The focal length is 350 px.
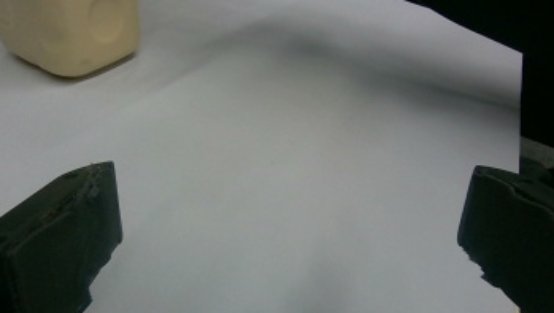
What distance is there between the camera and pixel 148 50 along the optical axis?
0.302m

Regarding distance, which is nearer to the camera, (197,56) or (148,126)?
(148,126)

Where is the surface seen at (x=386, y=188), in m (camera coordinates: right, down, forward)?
(0.071, 0.021, 0.229)

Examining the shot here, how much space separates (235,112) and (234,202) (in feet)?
0.284

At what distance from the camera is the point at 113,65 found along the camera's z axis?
0.896 feet

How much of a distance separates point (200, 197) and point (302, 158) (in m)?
0.076

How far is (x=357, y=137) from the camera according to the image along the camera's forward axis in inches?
10.41

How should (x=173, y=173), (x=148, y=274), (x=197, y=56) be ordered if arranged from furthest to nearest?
(x=197, y=56) → (x=173, y=173) → (x=148, y=274)

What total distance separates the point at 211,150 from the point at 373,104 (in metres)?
0.154

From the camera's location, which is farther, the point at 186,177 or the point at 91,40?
the point at 91,40

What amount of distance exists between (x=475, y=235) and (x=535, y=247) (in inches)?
0.55

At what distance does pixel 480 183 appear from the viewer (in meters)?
0.082

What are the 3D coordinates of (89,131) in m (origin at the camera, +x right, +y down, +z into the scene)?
(-0.121, -0.016, 0.215)

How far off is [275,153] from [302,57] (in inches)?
5.81

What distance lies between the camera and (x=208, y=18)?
373mm

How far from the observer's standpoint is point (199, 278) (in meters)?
0.158

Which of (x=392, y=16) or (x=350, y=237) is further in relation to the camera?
(x=392, y=16)

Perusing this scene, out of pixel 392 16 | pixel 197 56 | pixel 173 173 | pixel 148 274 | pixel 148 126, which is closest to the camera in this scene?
pixel 148 274

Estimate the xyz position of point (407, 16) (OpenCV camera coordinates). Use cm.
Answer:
(17.9, -19.3, 49.1)

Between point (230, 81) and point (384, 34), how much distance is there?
23.6 centimetres

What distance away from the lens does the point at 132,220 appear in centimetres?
17.4

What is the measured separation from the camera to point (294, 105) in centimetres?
28.0

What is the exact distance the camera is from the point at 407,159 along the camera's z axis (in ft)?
0.837
